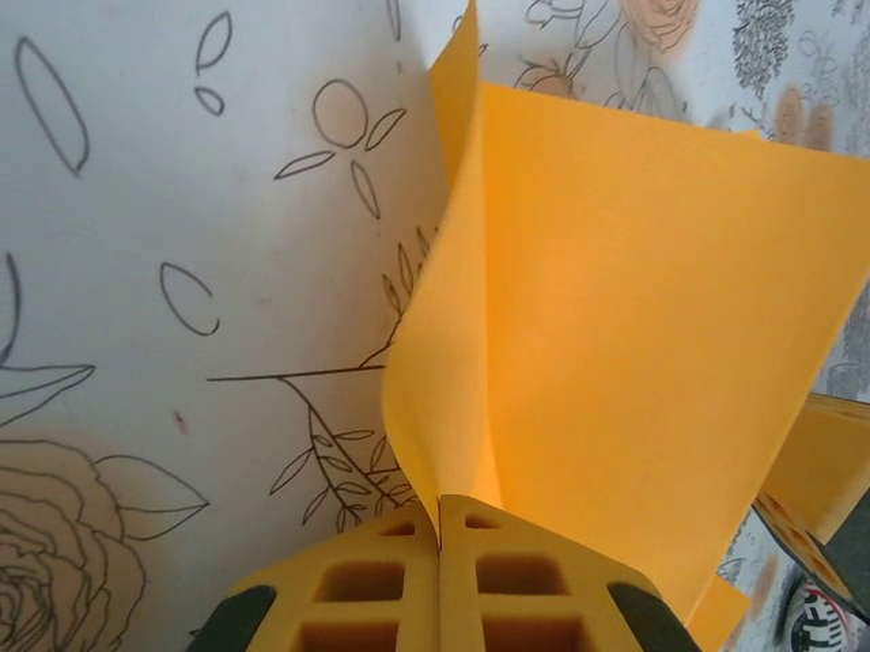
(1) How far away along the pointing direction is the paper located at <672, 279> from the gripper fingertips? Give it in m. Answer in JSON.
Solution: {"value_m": 0.024}
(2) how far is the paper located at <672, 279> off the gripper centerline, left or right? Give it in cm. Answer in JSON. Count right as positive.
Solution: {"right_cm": 4.3}
